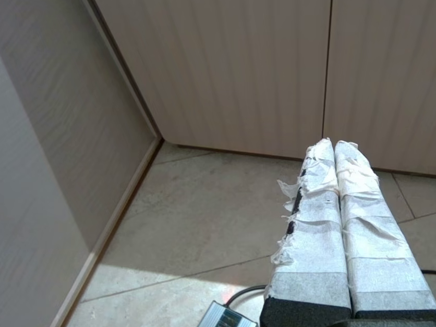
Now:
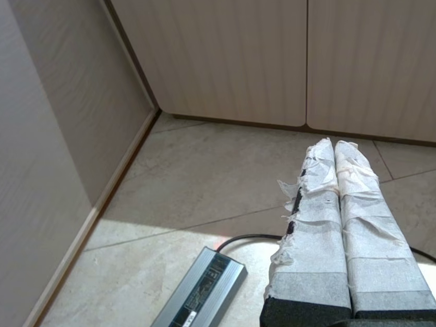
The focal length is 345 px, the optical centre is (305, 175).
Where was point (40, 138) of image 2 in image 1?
[32, 188]
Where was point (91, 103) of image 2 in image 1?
[89, 141]
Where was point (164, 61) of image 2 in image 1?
[168, 93]
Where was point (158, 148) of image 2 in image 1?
[161, 181]
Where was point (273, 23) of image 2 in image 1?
[289, 57]
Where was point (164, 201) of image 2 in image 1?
[167, 243]
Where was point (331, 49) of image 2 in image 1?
[353, 84]
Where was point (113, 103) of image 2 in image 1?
[113, 138]
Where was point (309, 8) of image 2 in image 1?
[331, 42]
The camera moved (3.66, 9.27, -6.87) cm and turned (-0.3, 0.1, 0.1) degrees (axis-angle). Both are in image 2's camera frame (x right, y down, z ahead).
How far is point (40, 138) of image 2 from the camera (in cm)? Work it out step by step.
In image 1: (32, 188)
Lens distortion: small
Corrected for the turn = (32, 188) rotated by (0.3, -0.1, -0.1) degrees = (31, 187)
Parallax in y = 187 - 138 = 49 px
Pixels from centre = 187 - 175 = 12 px
Depth = (focal length * move down - pixels from centre * move ahead) / parallax = (345 * 9.27 - 12 * (-6.87)) / 49 = (3198.15 - (-82.44)) / 49 = 3280.59 / 49 = 67.0 cm
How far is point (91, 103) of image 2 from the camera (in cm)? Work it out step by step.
In image 1: (89, 141)
Lens distortion: small
Corrected for the turn = (89, 141) rotated by (0.3, -0.1, -0.1) degrees = (88, 140)
Parallax in y = 140 - 103 = 37 px
Pixels from centre = 140 - 175 = -35 px
Depth = (focal length * move down - pixels from centre * move ahead) / parallax = (345 * 9.27 - (-35) * (-6.87)) / 37 = (3198.15 - 240.45) / 37 = 2957.7 / 37 = 79.9 cm
